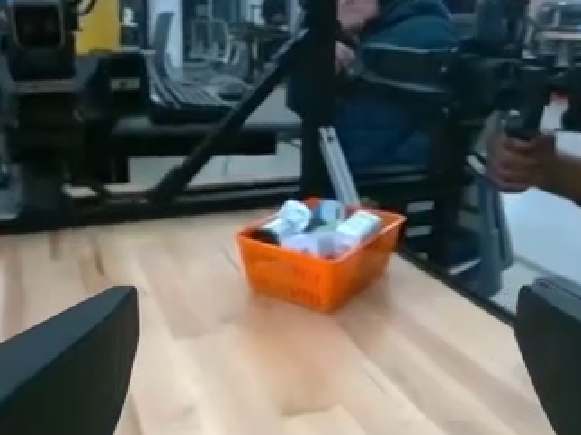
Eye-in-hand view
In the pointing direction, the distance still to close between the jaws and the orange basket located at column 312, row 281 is 0.36 metres.
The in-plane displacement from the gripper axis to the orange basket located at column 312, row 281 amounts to 0.02 metres right and 0.18 metres down.
